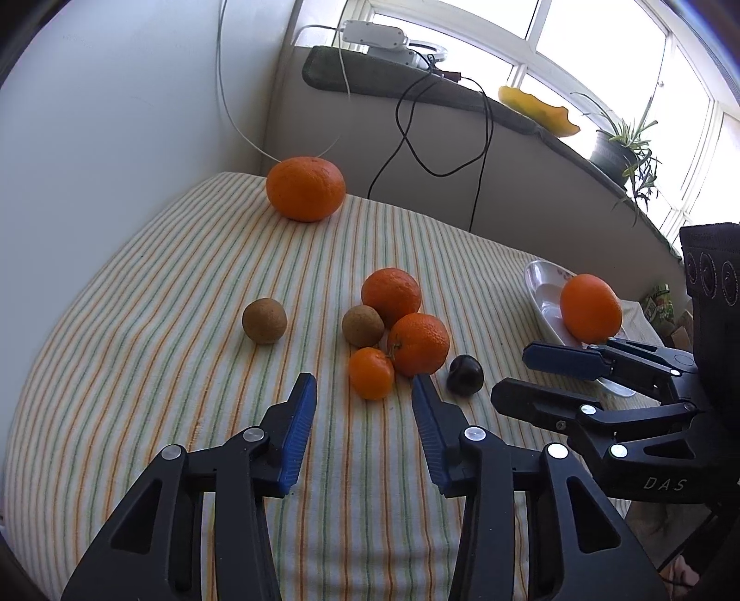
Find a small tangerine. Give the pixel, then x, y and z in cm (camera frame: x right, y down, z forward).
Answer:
[371, 373], at (0.3, 3.3, 13.7)

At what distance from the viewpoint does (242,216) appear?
231 millimetres

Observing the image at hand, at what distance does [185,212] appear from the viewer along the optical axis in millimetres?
215

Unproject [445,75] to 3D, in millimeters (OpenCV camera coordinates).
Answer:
(149, -430, 380)

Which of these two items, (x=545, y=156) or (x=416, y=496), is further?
(x=545, y=156)

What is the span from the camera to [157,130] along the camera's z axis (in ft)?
0.515

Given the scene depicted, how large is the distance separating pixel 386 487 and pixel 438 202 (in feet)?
1.605

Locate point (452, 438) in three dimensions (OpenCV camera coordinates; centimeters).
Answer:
(2.6, 3.9, 7.5)

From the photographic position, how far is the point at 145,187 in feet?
0.574

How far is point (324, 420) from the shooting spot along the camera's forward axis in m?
0.128

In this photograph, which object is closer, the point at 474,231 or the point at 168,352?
the point at 168,352

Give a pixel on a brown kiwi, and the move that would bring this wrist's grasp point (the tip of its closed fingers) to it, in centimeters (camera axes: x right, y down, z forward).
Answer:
[363, 325], offset (0.0, -2.5, 2.7)

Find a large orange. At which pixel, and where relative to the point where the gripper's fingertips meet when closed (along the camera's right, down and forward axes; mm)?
[305,187], offset (-49, -134, 88)

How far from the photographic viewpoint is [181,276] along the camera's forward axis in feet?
0.542

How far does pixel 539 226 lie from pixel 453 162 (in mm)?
241

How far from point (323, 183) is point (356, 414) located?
184 mm

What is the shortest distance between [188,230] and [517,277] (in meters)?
0.333

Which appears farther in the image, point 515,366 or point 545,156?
point 545,156

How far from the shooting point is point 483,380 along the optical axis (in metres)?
0.159

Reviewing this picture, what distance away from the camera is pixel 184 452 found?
6.4cm
